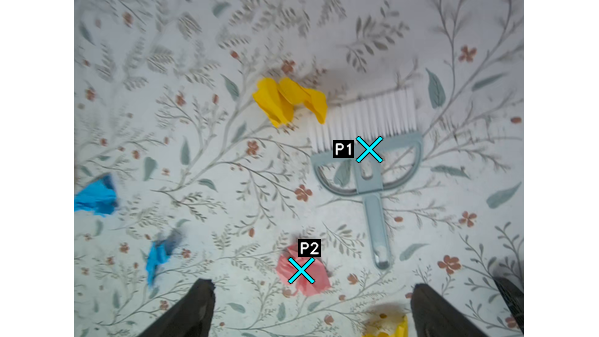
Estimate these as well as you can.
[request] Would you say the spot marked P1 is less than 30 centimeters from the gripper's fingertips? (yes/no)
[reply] yes
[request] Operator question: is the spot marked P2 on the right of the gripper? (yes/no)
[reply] no
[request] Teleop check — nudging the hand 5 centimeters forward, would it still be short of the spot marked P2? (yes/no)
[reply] yes
